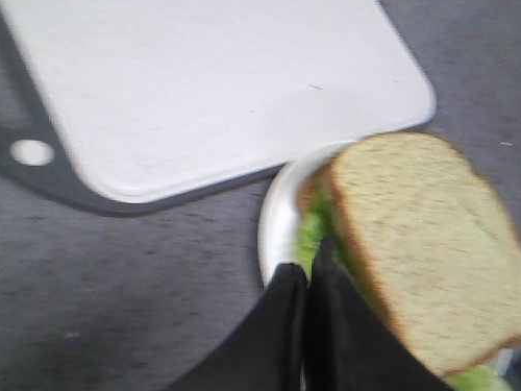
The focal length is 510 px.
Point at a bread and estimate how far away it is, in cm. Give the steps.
Pixel: (429, 236)
Opposite edges: (366, 139), (497, 348)
Size in pixels = √((497 - 366)² + (348 - 139)²) = 247 px
Real size ≈ 14.2 cm
Depth = focal length · real size / size in pixels = 510 · 14.2 / 247 = 29.3 cm
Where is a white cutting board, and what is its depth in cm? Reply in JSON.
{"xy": [185, 72], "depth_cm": 34.9}
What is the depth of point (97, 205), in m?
0.287
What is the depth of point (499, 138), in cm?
47.5
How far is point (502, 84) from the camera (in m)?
0.515
